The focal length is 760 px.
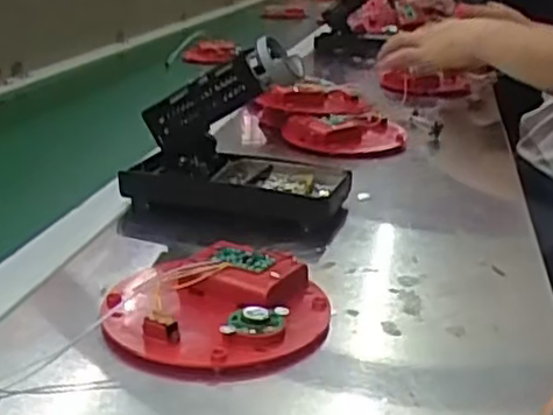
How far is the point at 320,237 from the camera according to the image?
526 mm

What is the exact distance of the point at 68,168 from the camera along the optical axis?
136.1 centimetres

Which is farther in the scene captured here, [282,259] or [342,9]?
[342,9]

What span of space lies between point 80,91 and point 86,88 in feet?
0.043

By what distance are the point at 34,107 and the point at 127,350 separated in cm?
91.0

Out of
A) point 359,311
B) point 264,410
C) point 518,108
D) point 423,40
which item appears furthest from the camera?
point 518,108

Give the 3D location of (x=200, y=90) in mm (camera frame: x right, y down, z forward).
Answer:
(-57, -88, 569)

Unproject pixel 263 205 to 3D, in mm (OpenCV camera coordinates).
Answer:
(-9, -1, 543)

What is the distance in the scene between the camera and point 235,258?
1.416 feet

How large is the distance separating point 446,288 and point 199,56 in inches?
37.13

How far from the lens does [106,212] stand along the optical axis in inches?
23.17

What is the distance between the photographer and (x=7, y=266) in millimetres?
482

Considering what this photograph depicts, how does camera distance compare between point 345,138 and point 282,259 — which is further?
point 345,138

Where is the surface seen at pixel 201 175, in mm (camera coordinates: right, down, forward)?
(-58, -25, 587)

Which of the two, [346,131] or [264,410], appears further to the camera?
[346,131]

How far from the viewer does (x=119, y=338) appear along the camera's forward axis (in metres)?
0.383

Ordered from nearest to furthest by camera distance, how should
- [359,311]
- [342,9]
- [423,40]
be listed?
[359,311] < [423,40] < [342,9]

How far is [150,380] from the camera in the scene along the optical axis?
0.362m

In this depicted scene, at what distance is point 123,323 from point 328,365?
10.7 cm

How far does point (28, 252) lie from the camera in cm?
50.7

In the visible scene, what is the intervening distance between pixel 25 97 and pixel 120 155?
258 mm

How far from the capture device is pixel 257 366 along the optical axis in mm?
364

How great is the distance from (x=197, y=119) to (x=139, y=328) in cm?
23.6
